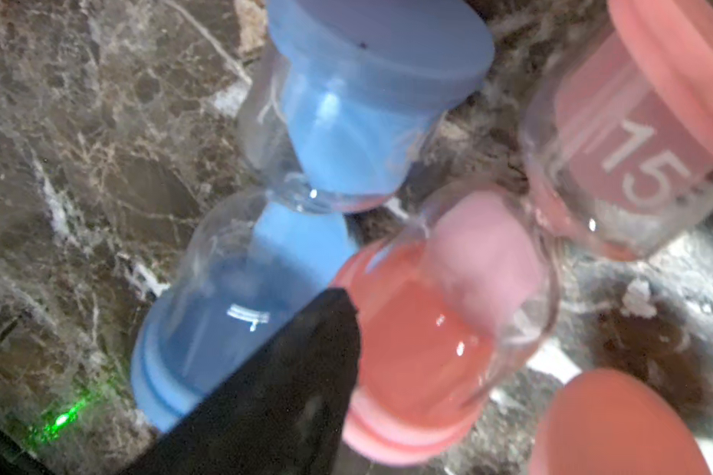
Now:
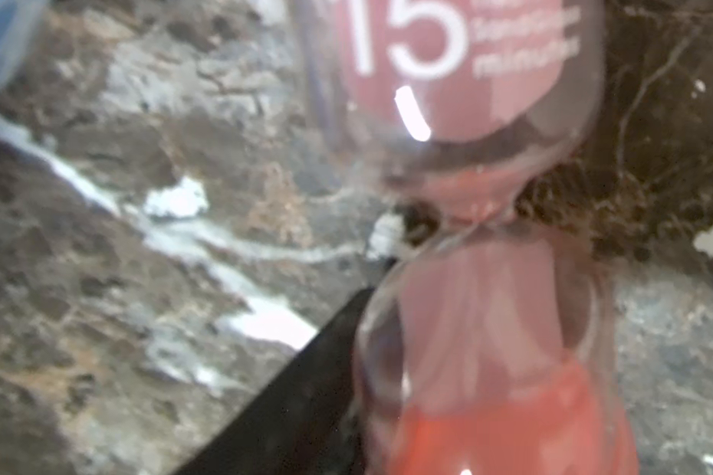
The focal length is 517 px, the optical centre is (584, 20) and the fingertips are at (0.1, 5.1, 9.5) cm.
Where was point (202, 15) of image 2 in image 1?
[513, 124]
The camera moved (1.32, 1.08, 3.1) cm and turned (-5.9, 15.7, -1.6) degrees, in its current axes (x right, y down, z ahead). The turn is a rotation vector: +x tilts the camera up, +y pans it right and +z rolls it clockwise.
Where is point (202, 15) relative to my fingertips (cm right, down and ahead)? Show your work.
Match in image 1: (513, 124)
Lens distortion: small
Corrected for the turn = (513, 124) rotated by (5.9, -15.7, 1.6) degrees = (359, 71)
Shift in x = 359 - 202 = 157 px
Pixels from centre = 359 - 584 = -225 px
Depth = (focal length * move right - pixels from centre * move ahead) / shift = (517 * 1.32 - (-225) * 3.1) / 157 = (682.44 - (-697.5)) / 157 = 1379.94 / 157 = 8.8 cm
Right of the camera = (x - centre x) * depth / focal length = (202 - 584) * 8.8 / 517 = -6.5 cm
Down from the camera = (y - centre y) * depth / focal length = (15 - 20) * 8.8 / 517 = -0.1 cm
From the fingertips = (right, down, depth) - fingertips = (-6.5, -0.1, 8.8) - (0.1, 5.1, 9.5) = (-6.6, -5.2, -0.7) cm
Would the fingertips close on that exact spot? no
